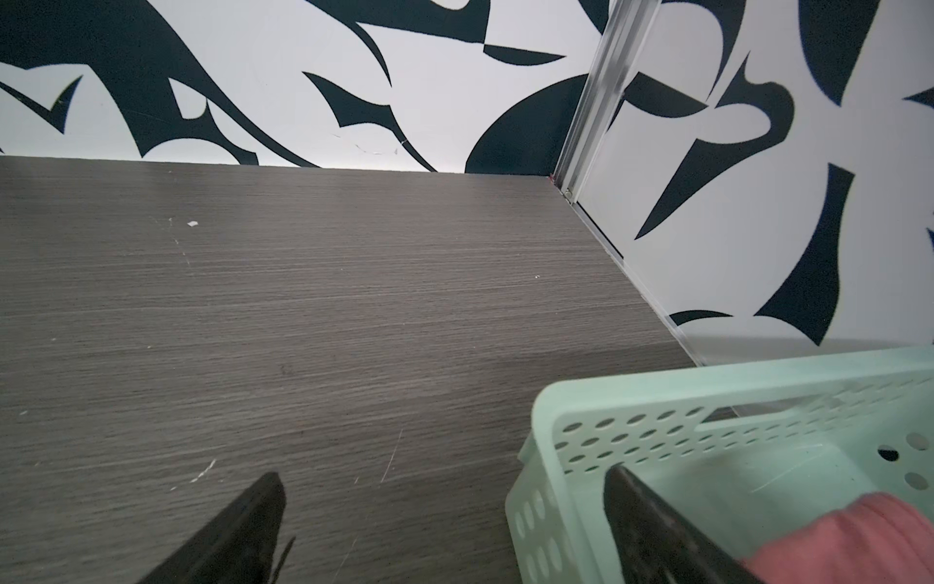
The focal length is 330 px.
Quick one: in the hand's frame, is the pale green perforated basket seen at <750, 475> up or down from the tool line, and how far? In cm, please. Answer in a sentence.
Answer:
The up/down move of the end effector in its own frame that lines it up with the pale green perforated basket seen at <750, 475> is 8.6 centimeters down.
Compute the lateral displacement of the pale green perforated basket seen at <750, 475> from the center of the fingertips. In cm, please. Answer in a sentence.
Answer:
The horizontal offset in the image from the tool tip to the pale green perforated basket seen at <750, 475> is 17.8 centimeters to the right.
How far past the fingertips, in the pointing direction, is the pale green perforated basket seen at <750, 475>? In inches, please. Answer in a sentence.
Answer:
Along where the gripper points, the separation between its tips and the pale green perforated basket seen at <750, 475> is 2.4 inches.
